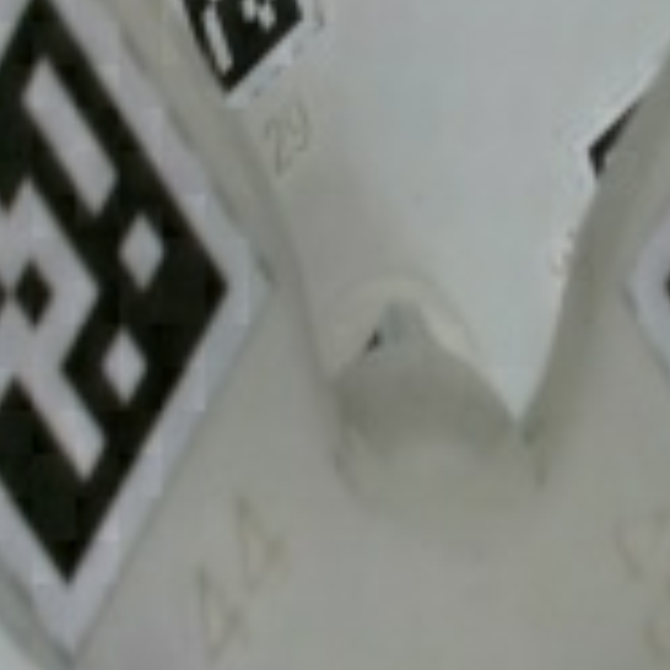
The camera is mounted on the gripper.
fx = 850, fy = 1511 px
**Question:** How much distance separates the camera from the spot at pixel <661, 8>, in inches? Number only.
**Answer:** 6.7

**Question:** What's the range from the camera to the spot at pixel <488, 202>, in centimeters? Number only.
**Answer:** 17.4

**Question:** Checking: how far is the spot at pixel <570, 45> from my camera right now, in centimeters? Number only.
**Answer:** 17.0

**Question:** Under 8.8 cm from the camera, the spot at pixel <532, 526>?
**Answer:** Yep

